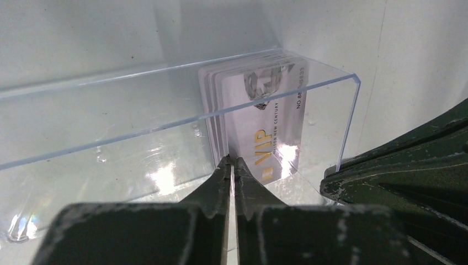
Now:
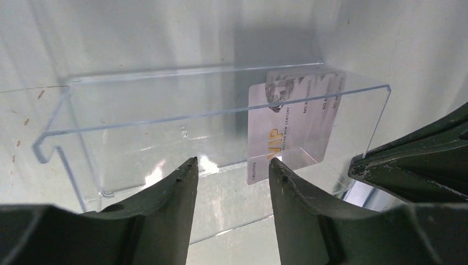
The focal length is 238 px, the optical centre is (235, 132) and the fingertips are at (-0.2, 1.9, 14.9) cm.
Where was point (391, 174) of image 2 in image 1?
[373, 194]
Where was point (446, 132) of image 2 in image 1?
[443, 140]
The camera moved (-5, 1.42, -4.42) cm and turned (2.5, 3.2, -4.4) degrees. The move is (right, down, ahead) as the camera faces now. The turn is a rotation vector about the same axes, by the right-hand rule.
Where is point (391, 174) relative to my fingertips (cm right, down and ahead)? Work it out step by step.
Same point in image 1: (373, 194)
Lens distortion: small
Without the rotation = (373, 194) rotated by (-2.5, -3.2, 4.4) degrees = (352, 213)
Disparity in x = 352 − 391 = -39 px
Pixels from centre = 352 − 235 = 117 px
Depth = (focal length × move right − pixels from centre × move ahead) / disparity = (238 × (-5) − 117 × (-4.42)) / (-39) = (-1190 − (-517.14)) / (-39) = -672.86 / (-39) = 17.3 cm
Right of the camera = (x − centre x) × depth / focal length = (391 − 235) × 17.3 / 238 = 11.3 cm
Down from the camera = (y − centre y) × depth / focal length = (174 − 132) × 17.3 / 238 = 3.1 cm
Offset = (right, down, depth) − fingertips = (11.3, 3.1, 17.3) − (-0.2, 1.9, 14.9) = (11.5, 1.2, 2.4) cm
If I closed now, would that point be between the fingertips? no
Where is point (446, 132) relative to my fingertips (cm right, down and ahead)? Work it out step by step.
Same point in image 1: (443, 140)
Lens distortion: small
Without the rotation = (443, 140) rotated by (-2.5, -3.2, 4.4) degrees = (420, 165)
Disparity in y = 165 − 132 = 33 px
Pixels from centre = 165 − 132 = 33 px
Depth = (focal length × move down − pixels from centre × move ahead) / disparity = (238 × 1.42 − 33 × (-4.42)) / 33 = (337.96 − (-145.86)) / 33 = 483.82 / 33 = 14.7 cm
Right of the camera ≈ 13.2 cm
Down from the camera ≈ 0.0 cm
Offset = (right, down, depth) − fingertips = (13.2, 0.0, 14.7) − (-0.2, 1.9, 14.9) = (13.4, -1.9, -0.2) cm
If I closed now, would that point be between the fingertips? no
